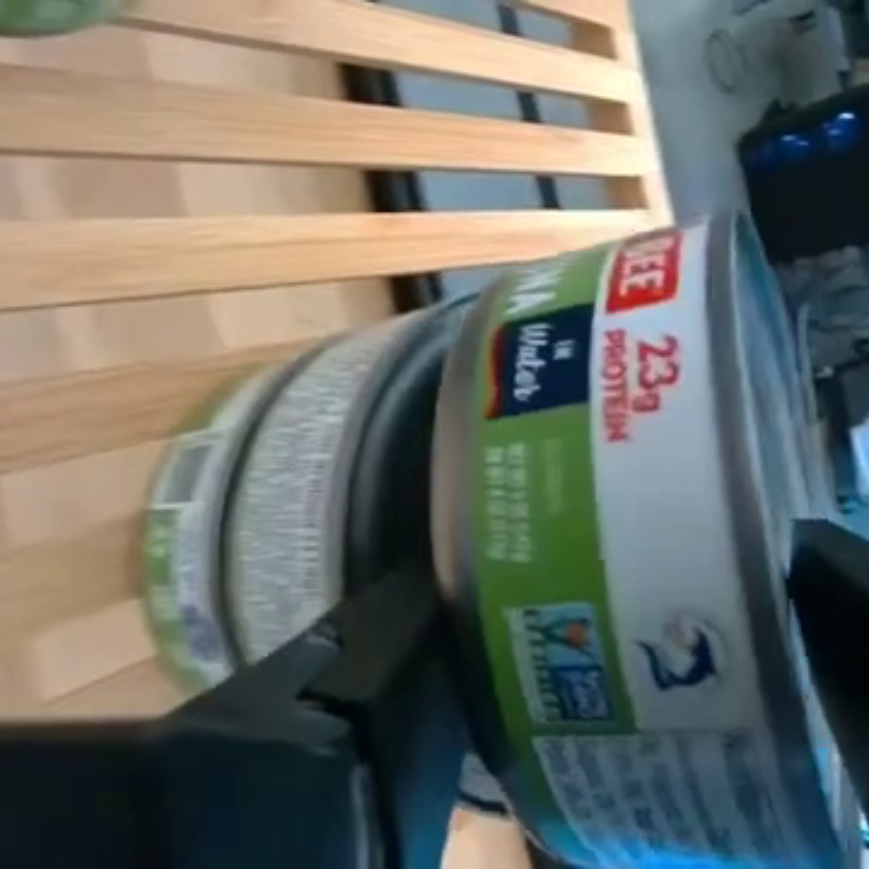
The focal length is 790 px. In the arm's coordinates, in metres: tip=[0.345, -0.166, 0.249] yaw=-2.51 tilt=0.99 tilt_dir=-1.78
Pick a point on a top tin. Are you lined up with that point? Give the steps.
Top tin: pixel (616, 532)
Spot straight below the gripper: (281, 586)
Offset right in the picture: about -0.020 m, ignoring height (the point only appears right of the landing spot because of the viewpoint)
Offset up in the picture: about 0.003 m
Picture right, in the arm's axes = (cos(yaw), sin(yaw)) = (cos(-2.51), sin(-2.51)) = (-0.807, -0.590)
Picture up, in the arm's axes = (-sin(yaw), cos(yaw)) = (0.590, -0.807)
Move = offset right * picture right + offset up * picture up = -0.020 * (-0.807, -0.590) + 0.003 * (0.590, -0.807) = (0.018, 0.009) m
Target = tip + move = (0.345, -0.166) + (0.018, 0.009) = (0.363, -0.157) m
Distance to move = sqrt(0.018^2 + 0.009^2) = 0.02012 m
Lined up (within 0.02 m)? 0.02012 >= 0.02, so no
